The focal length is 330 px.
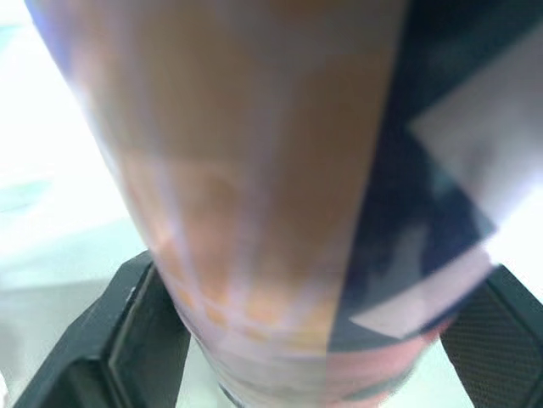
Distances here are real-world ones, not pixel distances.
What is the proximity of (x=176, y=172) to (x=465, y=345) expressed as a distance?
0.236ft

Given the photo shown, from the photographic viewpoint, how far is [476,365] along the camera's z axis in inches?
2.76

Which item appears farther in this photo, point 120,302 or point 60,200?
point 60,200

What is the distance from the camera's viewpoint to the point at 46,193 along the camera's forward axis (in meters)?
0.187

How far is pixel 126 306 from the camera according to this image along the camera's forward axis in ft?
0.202

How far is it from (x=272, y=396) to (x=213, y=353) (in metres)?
0.016

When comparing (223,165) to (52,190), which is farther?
(52,190)

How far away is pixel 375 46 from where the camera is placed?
0.034 metres

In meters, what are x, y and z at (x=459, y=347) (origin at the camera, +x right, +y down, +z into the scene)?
(0.042, 0.032, 0.075)

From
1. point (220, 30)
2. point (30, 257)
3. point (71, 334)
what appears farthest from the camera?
point (30, 257)

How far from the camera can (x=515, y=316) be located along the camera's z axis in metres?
0.062

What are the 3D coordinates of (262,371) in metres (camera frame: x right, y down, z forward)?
(-0.002, 0.033, 0.065)

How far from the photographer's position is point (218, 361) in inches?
2.85

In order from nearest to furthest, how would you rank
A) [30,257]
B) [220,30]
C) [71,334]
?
[220,30] < [71,334] < [30,257]

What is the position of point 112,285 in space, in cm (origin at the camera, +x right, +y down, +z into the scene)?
(-3.2, 1.6, 6.5)

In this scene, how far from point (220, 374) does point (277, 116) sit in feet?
0.225

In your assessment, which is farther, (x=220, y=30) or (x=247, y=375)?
(x=247, y=375)

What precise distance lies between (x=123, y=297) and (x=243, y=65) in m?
0.049

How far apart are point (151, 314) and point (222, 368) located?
2.1 centimetres

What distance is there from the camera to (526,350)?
5.9cm

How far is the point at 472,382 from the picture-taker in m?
0.072

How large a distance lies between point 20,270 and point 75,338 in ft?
0.392

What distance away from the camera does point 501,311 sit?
0.209ft
